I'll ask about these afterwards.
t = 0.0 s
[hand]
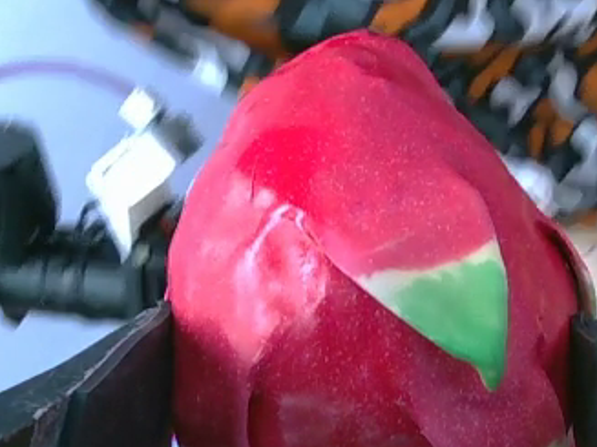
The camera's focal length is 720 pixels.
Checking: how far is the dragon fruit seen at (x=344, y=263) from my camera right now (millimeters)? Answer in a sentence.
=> The z-distance from the camera to the dragon fruit seen at (x=344, y=263) is 106 mm.
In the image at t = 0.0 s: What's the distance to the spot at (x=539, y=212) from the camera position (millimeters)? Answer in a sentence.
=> The range from the camera to the spot at (x=539, y=212) is 138 mm.
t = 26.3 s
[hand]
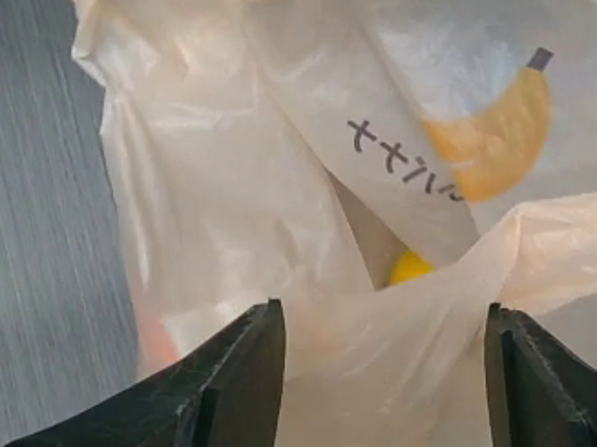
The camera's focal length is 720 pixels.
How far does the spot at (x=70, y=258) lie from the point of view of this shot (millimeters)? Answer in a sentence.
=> The range from the camera to the spot at (x=70, y=258) is 388 mm.
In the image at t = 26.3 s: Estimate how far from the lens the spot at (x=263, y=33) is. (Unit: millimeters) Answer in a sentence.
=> The camera is separated from the spot at (x=263, y=33) by 195 mm.
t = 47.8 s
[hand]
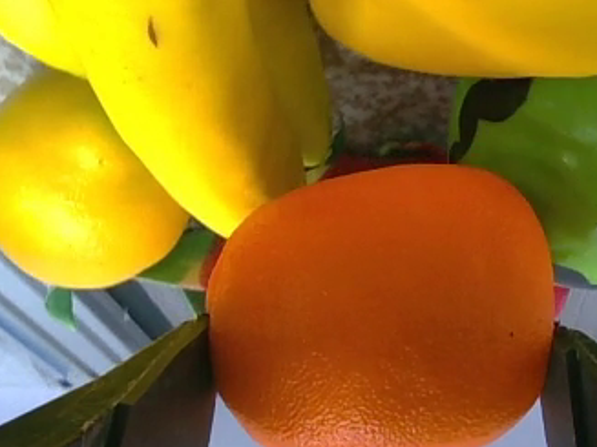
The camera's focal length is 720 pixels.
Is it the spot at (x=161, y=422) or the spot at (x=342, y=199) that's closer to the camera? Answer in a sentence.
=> For the spot at (x=161, y=422) versus the spot at (x=342, y=199), closer to the camera is the spot at (x=161, y=422).
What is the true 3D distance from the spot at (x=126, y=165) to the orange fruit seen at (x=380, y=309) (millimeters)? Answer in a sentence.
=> The orange fruit seen at (x=380, y=309) lies at a distance from the spot at (x=126, y=165) of about 101 mm.
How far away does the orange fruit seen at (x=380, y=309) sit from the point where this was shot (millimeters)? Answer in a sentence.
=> The orange fruit seen at (x=380, y=309) sits 125 mm from the camera.
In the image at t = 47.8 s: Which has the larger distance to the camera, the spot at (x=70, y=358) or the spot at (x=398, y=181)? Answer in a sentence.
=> Of the pair the spot at (x=70, y=358) and the spot at (x=398, y=181), the one farther out is the spot at (x=70, y=358).
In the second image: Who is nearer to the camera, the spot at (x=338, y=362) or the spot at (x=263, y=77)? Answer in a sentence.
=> When the spot at (x=338, y=362) and the spot at (x=263, y=77) are compared by distance to the camera, the closer is the spot at (x=338, y=362).
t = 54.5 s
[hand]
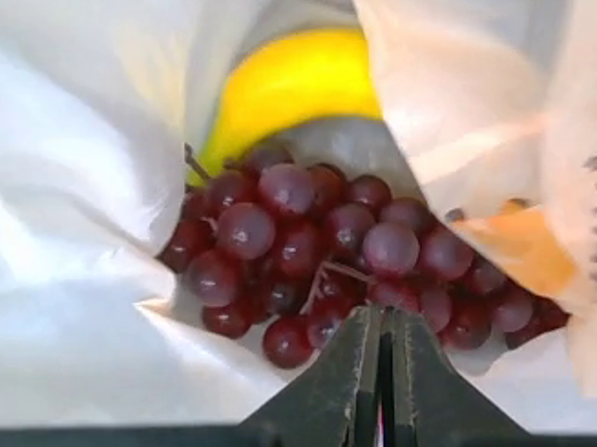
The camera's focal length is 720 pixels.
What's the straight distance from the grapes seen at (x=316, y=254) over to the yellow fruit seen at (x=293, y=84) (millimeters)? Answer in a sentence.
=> The distance of the grapes seen at (x=316, y=254) from the yellow fruit seen at (x=293, y=84) is about 73 mm.
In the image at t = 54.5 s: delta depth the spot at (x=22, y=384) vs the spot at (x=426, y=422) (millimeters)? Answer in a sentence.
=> The spot at (x=22, y=384) sits deeper in the scene than the spot at (x=426, y=422), by 224 mm.
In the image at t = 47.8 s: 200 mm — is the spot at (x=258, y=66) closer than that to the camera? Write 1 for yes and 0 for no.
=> 1
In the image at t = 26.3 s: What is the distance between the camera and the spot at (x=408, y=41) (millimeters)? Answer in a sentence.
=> Seen from the camera, the spot at (x=408, y=41) lies at a depth of 179 mm.
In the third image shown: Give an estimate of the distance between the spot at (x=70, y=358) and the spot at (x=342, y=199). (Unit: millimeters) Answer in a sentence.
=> The 3D distance between the spot at (x=70, y=358) and the spot at (x=342, y=199) comes to 417 mm.
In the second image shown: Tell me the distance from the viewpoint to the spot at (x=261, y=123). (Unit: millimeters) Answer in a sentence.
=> The estimated depth of the spot at (x=261, y=123) from the camera is 207 mm.
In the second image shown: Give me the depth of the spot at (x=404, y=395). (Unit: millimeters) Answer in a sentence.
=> Looking through the camera, the spot at (x=404, y=395) is about 157 mm away.
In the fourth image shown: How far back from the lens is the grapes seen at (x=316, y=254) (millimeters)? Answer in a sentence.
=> The photo places the grapes seen at (x=316, y=254) at a depth of 283 mm.
